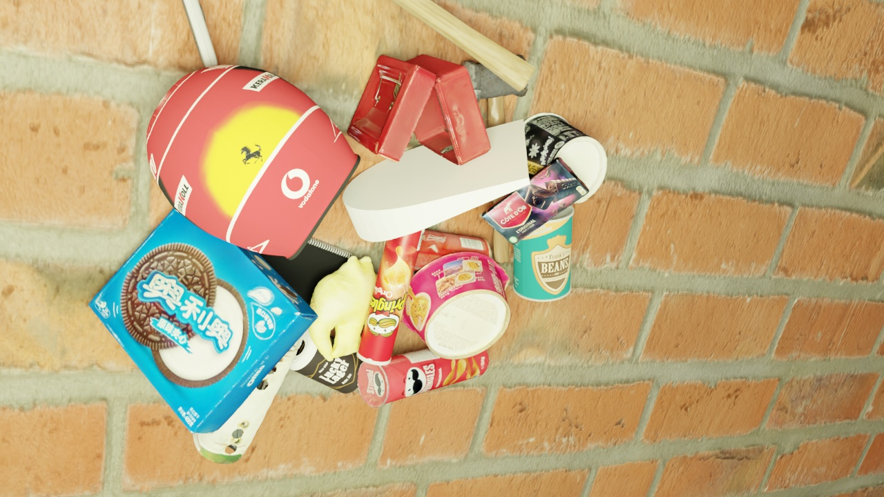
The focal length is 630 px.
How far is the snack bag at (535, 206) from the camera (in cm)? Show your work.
Opposite edges: (497, 231), (573, 173)
Real size ≈ 14.5 cm
Apparent size = √((573 − 497)² + (231 − 173)²) = 96 px
Distance = focal length × real size ÷ apparent size = 630 × 14.5 ÷ 96 = 95.2 cm
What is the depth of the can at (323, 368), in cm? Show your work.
Opposite edges: (298, 350), (357, 377)
Real size ≈ 10.1 cm
Apparent size = √((357 − 298)² + (377 − 350)²) = 65 px
Distance = focal length × real size ÷ apparent size = 630 × 10.1 ÷ 65 = 97.9 cm
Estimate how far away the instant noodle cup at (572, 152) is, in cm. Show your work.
Opposite edges: (524, 127), (605, 177)
Real size ≈ 14.9 cm
Apparent size = √((605 − 524)² + (177 − 127)²) = 95 px
Distance = focal length × real size ÷ apparent size = 630 × 14.9 ÷ 95 = 98.8 cm
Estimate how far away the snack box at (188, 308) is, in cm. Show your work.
Opposite edges: (129, 258), (264, 378)
Real size ≈ 22.9 cm
Apparent size = √((264 − 129)² + (378 − 258)²) = 181 px
Distance = focal length × real size ÷ apparent size = 630 × 22.9 ÷ 181 = 79.7 cm
